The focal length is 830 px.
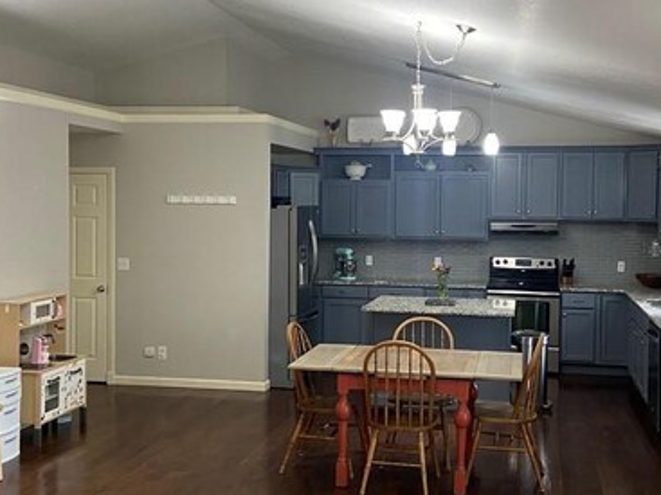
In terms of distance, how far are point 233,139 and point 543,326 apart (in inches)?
135

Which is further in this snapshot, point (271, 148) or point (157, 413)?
point (271, 148)

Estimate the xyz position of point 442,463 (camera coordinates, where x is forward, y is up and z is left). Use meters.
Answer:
(5.34, -1.40, -0.72)

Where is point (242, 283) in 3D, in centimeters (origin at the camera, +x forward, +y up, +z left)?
(746, -32, 79)

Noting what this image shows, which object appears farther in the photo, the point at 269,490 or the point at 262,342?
the point at 262,342

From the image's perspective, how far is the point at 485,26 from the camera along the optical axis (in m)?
4.27

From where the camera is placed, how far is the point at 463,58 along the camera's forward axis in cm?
584

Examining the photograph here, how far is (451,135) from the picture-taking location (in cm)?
552

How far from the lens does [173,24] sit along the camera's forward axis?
7289 mm

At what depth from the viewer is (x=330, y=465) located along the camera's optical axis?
17.6 feet

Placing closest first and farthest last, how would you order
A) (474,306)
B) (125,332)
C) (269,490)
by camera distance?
(269,490) < (474,306) < (125,332)

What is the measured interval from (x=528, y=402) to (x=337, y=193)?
4.27 meters

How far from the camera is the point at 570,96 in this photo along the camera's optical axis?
21.0 feet

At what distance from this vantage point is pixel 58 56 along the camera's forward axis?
7.46m

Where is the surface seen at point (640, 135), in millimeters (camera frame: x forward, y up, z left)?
(8271, 1134, -3148)

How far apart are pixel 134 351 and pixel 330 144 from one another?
298cm

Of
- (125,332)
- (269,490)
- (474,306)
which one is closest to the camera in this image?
(269,490)

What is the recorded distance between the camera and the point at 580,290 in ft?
26.1

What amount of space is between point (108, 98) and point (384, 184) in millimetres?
2875

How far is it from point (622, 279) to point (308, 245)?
128 inches

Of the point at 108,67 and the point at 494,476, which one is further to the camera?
the point at 108,67

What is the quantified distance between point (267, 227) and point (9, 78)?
8.05 ft

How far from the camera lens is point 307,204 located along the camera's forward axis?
8.48m
